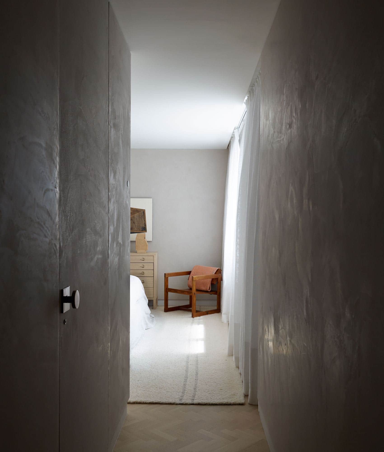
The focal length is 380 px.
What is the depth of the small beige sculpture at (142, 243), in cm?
600.4
